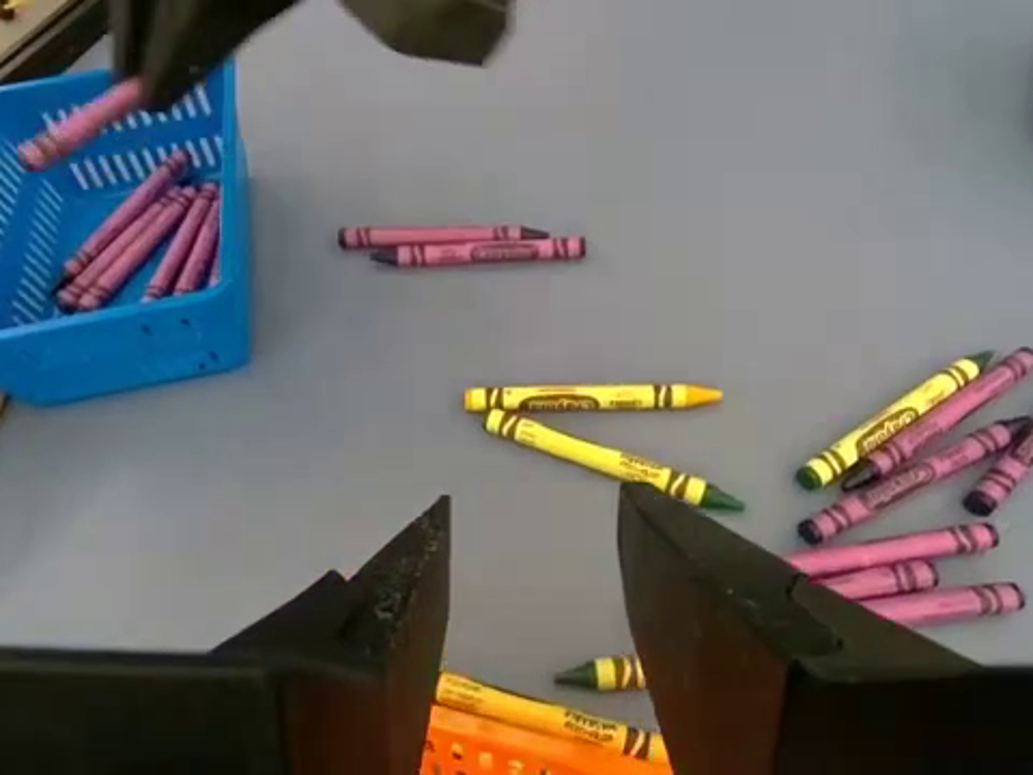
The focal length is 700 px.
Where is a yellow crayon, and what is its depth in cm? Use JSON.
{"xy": [616, 463], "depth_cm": 23.6}
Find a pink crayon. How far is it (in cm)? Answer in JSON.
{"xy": [1014, 367], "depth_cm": 24.0}
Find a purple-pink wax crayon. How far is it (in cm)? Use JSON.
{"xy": [986, 442], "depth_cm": 22.6}
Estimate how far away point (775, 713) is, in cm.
6.1
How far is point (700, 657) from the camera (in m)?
0.075
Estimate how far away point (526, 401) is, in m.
0.254
